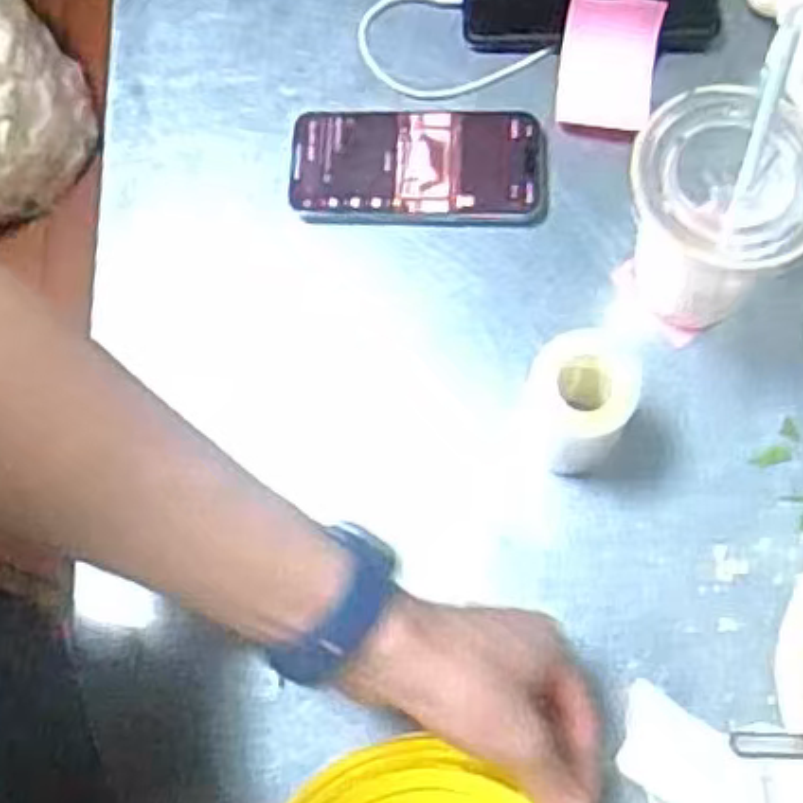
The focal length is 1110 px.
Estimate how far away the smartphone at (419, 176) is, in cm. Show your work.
Edge pixels: (289, 168), (547, 168)
Real span parallel to the image plane ≈ 15.0 cm
Span in pixels = 547 - 289 = 258 px
Distance from the camera = focal length · real span / span in pixels = 1110 · 15.0 / 258 = 64.5 cm
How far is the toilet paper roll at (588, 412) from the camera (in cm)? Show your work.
Edge pixels: (580, 329), (580, 476)
Real span parallel to the image plane ≈ 7.3 cm
Span in pixels = 476 - 329 = 147 px
Distance from the camera = focal length · real span / span in pixels = 1110 · 7.3 / 147 = 55.1 cm
